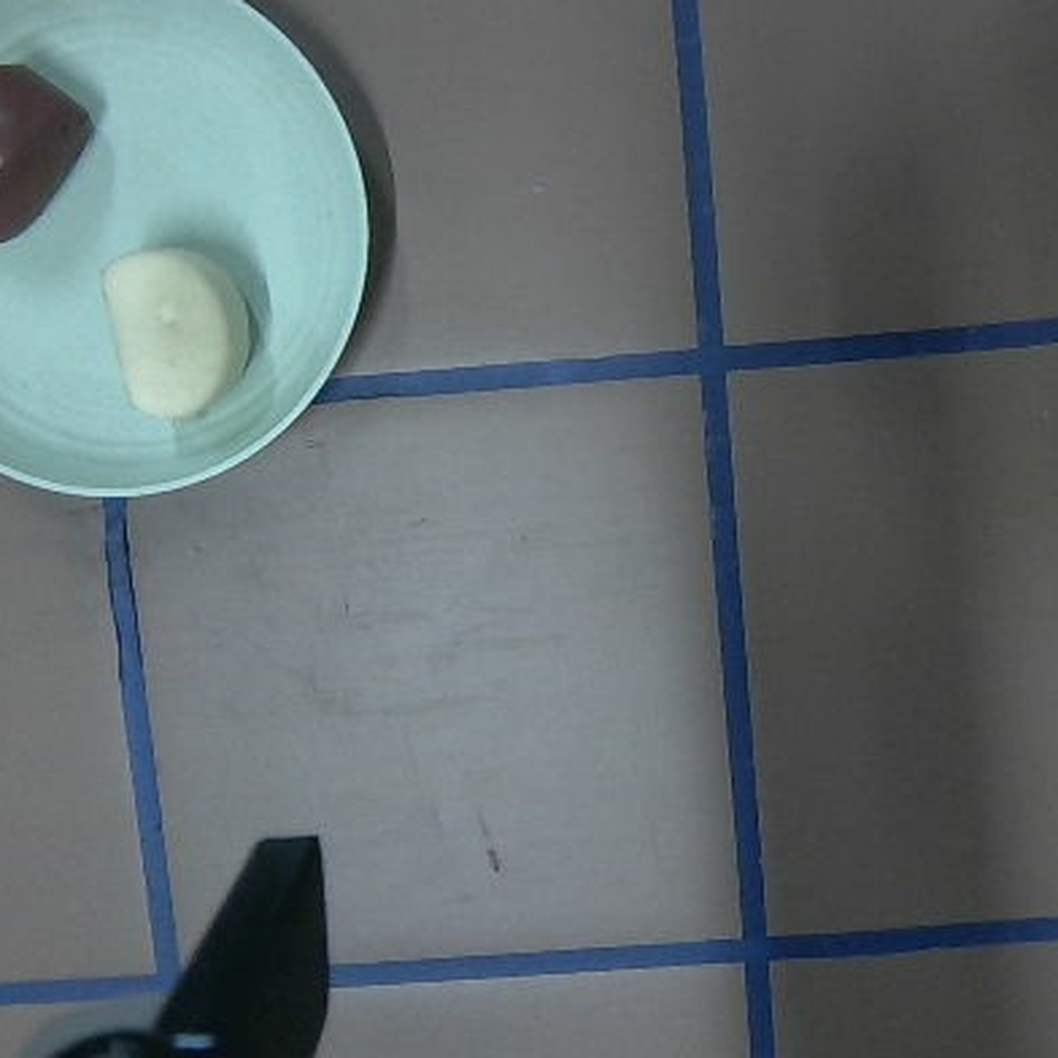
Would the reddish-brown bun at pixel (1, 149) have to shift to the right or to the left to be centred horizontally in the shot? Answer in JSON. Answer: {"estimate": "right"}
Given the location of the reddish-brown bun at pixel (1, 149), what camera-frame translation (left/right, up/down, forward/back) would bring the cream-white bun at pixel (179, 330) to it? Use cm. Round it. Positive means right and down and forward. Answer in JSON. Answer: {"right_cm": -6, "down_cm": -6, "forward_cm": 0}
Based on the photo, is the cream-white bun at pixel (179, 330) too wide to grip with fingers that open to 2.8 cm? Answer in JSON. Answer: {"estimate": true}
